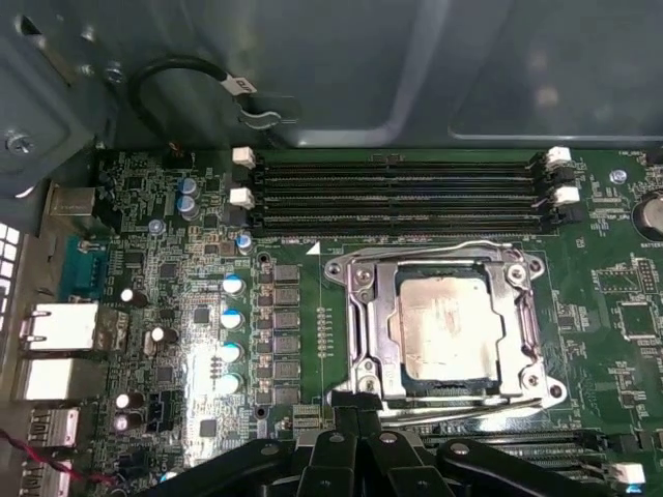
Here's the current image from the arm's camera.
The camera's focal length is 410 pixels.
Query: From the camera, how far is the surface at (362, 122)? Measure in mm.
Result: 196
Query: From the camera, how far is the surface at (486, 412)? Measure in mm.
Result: 173
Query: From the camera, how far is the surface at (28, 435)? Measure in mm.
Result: 151
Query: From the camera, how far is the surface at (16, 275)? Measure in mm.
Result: 147
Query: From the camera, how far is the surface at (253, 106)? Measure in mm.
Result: 180
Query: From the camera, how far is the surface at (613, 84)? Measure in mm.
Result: 169
